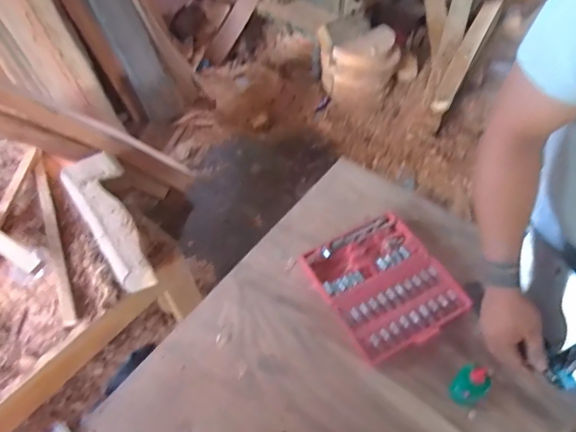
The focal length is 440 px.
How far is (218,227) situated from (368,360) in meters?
1.26

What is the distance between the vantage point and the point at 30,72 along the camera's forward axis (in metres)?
1.92

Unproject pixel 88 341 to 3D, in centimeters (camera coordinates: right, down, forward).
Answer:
(-54.7, 34.5, 121.4)

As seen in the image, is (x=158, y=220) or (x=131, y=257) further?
(x=158, y=220)

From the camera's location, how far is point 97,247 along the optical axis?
128.6 cm

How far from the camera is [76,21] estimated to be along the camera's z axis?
1988 millimetres

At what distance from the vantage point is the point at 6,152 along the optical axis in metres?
1.60

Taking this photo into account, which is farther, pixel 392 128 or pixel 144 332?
pixel 392 128

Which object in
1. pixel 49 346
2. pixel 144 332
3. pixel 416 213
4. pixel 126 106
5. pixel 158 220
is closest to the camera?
pixel 416 213

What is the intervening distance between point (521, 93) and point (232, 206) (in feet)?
4.86

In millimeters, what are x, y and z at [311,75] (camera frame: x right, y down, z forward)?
(133, -783, 2468)

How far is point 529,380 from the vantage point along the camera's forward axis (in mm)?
744

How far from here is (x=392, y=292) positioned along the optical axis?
0.85 m

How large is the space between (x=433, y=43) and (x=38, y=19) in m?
1.88

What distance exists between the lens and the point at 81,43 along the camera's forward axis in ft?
6.72

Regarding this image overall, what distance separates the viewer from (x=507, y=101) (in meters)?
0.67

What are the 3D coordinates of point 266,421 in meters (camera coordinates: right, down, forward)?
(-0.035, 0.342, 0.735)

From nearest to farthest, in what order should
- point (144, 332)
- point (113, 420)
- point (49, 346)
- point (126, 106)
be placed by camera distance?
1. point (113, 420)
2. point (49, 346)
3. point (144, 332)
4. point (126, 106)

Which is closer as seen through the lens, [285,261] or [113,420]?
[113,420]

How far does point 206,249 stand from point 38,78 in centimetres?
106.3

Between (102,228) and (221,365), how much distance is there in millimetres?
697

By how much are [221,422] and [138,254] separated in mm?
601

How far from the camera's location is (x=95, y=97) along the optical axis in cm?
214.5
